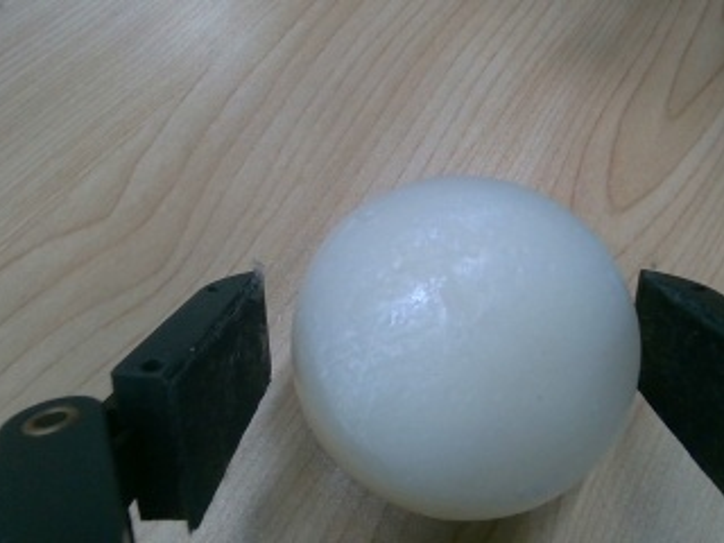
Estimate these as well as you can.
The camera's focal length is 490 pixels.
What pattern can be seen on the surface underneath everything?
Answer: It has a light brown wood grain pattern with curving, darker lines.
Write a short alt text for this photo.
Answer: A shiny white ball sits between two dark gripper jaws on a wooden surface.
How much distance separates the camera from the ball at (467, 345)?
Answer: Approximately 80 millimetres
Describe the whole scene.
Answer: A glossy white ball rests on a light wood-grain surface, with a bright reflection on its upper part. Dark gripper jaws are on its left and right, and the right one appears to touch or overlap the ball's edge while there is a visible gap on the left. Nothing else is on the visible part of the surface.
